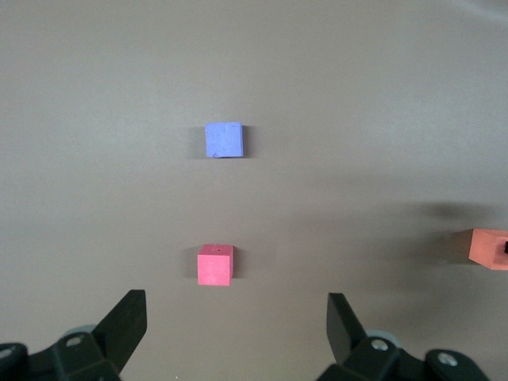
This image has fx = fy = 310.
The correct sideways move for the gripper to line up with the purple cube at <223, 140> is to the left.
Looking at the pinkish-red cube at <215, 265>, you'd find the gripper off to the right in this shot.
